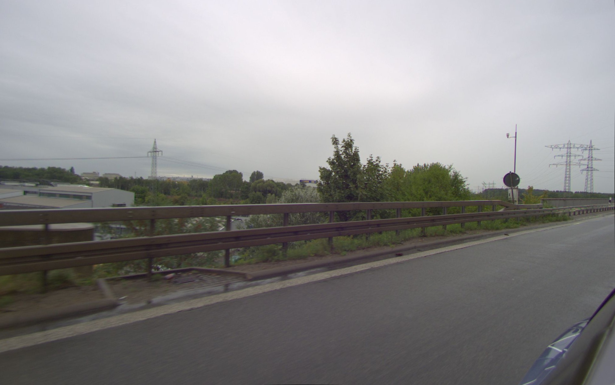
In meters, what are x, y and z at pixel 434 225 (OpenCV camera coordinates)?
(4.43, 1.21, 10.79)

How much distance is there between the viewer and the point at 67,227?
17.7ft

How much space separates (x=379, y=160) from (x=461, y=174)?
24.7 ft

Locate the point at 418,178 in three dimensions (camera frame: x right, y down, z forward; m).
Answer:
(6.10, -0.52, 16.85)

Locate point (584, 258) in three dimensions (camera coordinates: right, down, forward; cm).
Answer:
(631, 150, 713)

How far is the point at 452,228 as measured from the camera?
11021 millimetres

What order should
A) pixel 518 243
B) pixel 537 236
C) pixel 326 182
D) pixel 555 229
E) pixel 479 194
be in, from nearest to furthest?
pixel 518 243, pixel 537 236, pixel 555 229, pixel 326 182, pixel 479 194

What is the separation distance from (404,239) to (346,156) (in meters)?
6.92

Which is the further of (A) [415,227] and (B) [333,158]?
(B) [333,158]

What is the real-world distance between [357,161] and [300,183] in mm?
31625

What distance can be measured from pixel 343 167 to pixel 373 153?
162cm

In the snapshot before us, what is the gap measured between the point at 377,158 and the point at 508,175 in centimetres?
745

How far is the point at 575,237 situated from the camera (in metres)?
10.3

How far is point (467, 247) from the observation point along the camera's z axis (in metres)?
8.41

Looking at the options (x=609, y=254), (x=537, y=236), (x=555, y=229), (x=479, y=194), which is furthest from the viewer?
(x=479, y=194)

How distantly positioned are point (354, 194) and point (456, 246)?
6.76 metres

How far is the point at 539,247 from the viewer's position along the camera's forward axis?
27.4 ft

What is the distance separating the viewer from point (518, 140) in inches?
740

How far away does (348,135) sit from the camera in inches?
596

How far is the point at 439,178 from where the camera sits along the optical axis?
17075 mm

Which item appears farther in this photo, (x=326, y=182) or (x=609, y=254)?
(x=326, y=182)

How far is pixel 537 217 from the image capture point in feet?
53.6

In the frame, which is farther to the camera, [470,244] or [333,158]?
[333,158]
